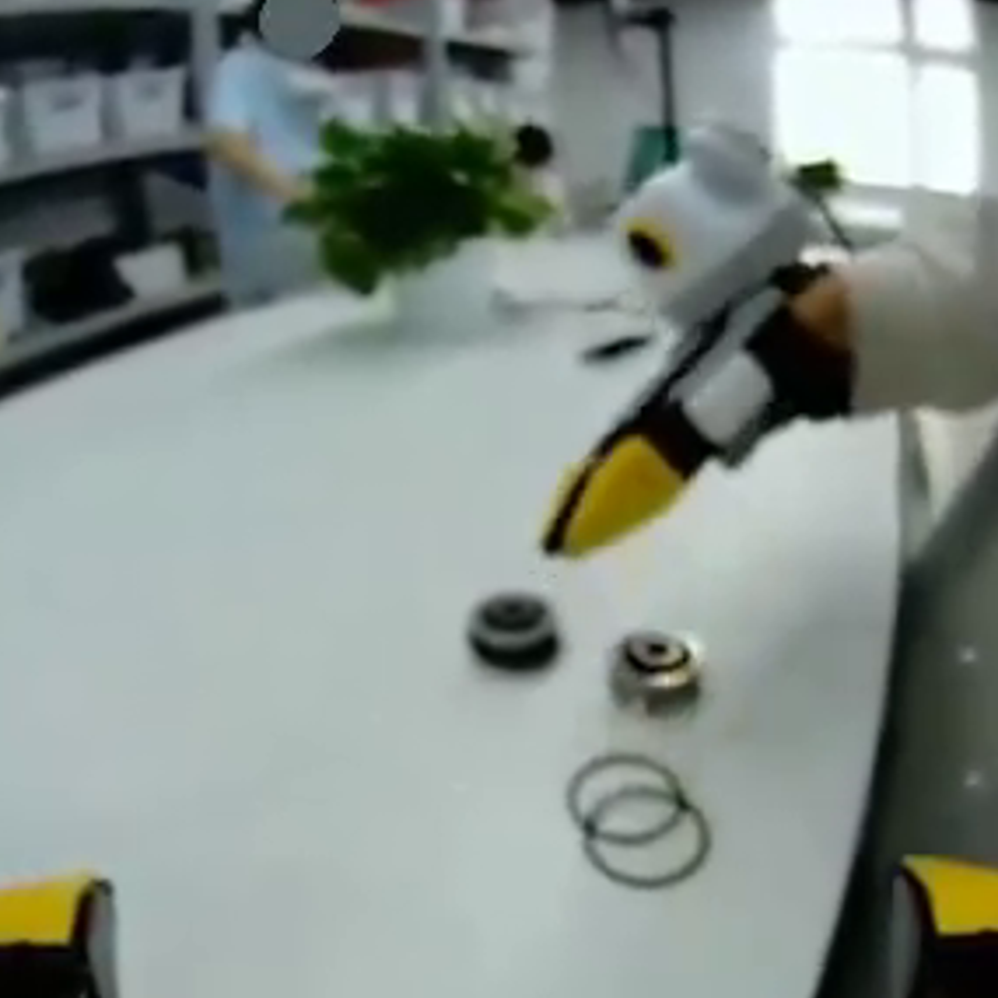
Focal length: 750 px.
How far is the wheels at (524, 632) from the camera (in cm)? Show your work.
Real size ≈ 4.1 cm
Edges: (467, 632), (558, 632)
Size in the image = 558 − 467 = 91 px
Depth = focal length × real size / size in the image = 750 × 4.1 / 91 = 33.8 cm
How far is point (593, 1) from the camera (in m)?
4.32
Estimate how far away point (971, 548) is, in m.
0.34
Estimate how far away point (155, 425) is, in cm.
75.2
